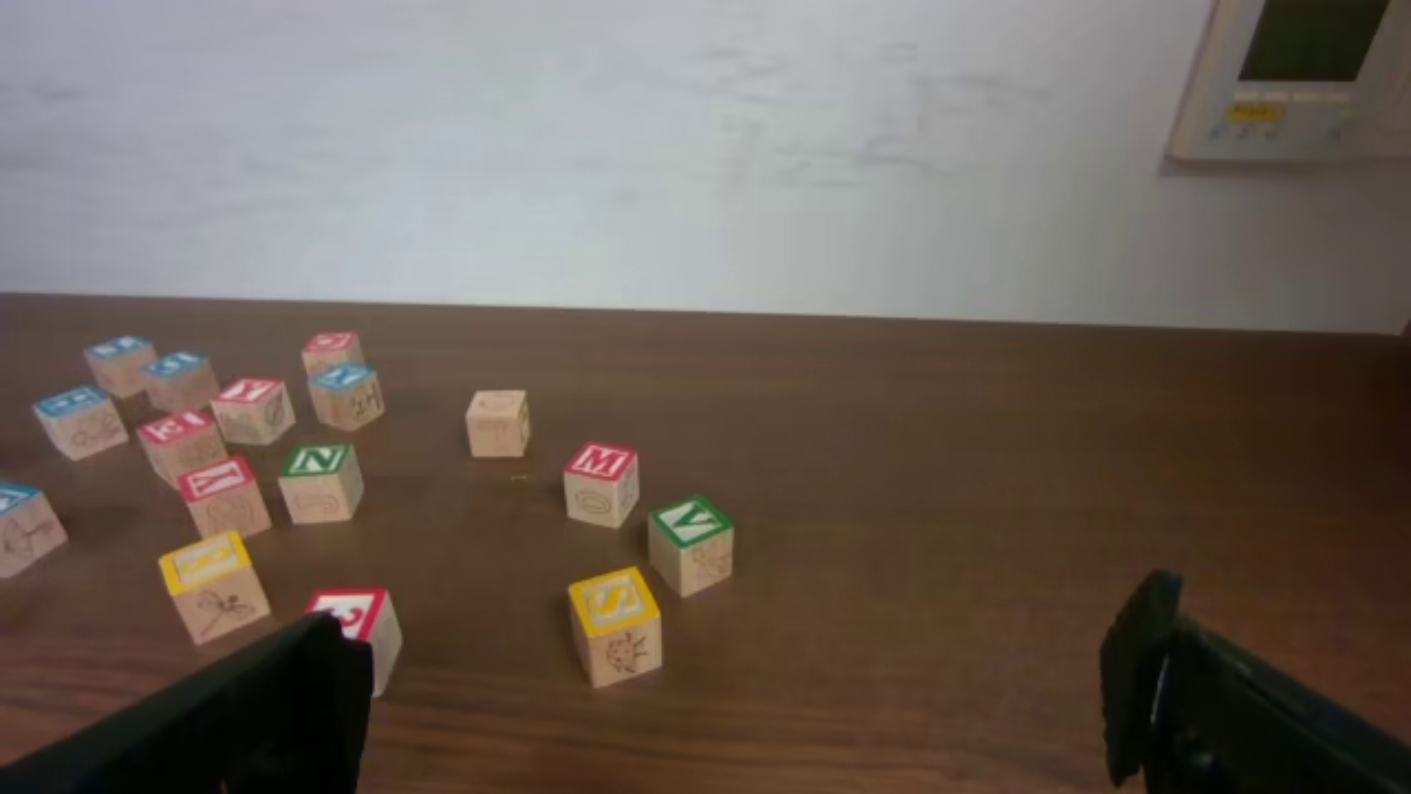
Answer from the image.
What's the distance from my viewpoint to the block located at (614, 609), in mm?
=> That's 286 mm.
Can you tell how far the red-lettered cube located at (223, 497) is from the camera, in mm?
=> I'd estimate 352 mm.
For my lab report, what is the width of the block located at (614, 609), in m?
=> Something like 0.03 m.
